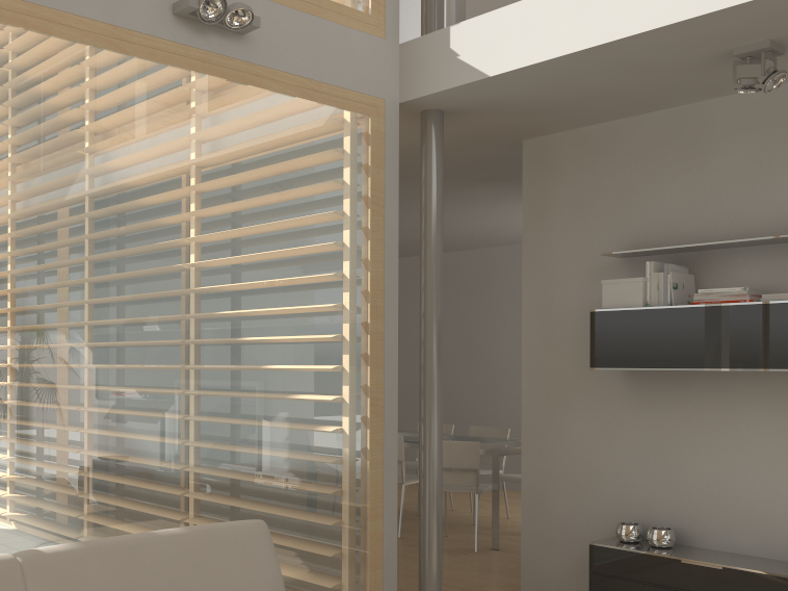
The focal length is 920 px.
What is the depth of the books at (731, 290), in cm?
435.3
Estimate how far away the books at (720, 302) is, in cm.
434.5
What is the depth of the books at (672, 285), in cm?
457.2
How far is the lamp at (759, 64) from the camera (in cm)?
384.6
